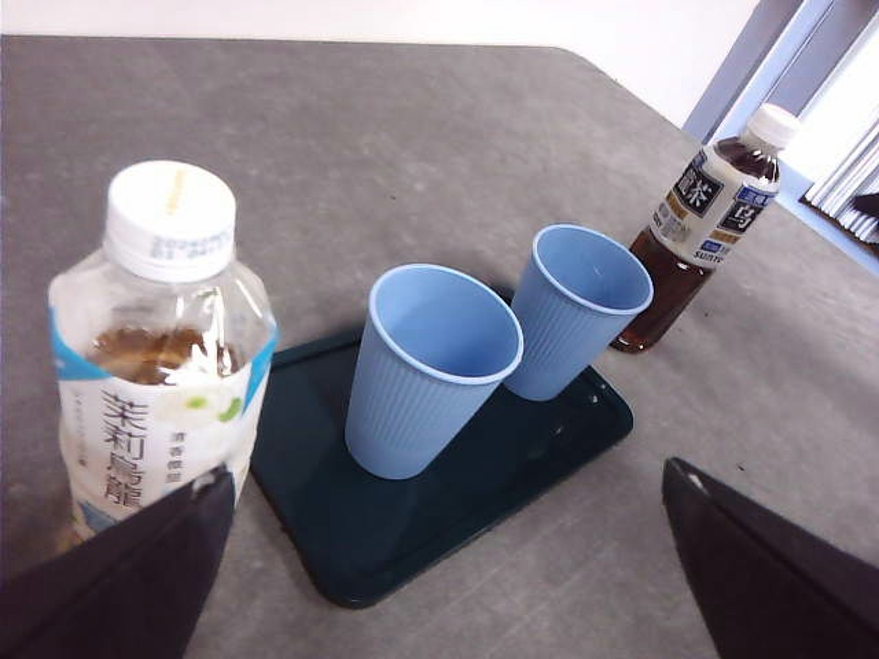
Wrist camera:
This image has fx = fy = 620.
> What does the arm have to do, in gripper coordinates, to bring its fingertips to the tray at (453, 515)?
1 millimetre right, 158 millimetres down, 198 millimetres forward
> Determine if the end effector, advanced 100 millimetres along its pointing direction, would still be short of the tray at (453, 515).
Yes
